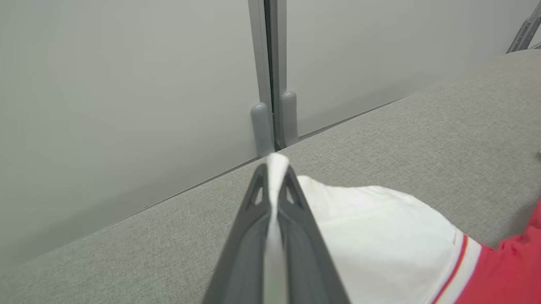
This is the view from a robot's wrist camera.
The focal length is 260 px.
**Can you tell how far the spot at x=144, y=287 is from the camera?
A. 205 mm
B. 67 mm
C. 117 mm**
A

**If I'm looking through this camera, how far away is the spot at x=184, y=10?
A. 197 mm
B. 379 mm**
B

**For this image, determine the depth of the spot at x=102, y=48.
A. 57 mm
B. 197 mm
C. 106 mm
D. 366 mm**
D

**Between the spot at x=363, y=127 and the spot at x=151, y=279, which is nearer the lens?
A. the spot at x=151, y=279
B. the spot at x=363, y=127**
A

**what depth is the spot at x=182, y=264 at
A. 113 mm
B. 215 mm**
B

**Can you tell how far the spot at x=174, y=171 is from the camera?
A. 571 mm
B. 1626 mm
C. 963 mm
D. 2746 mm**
A

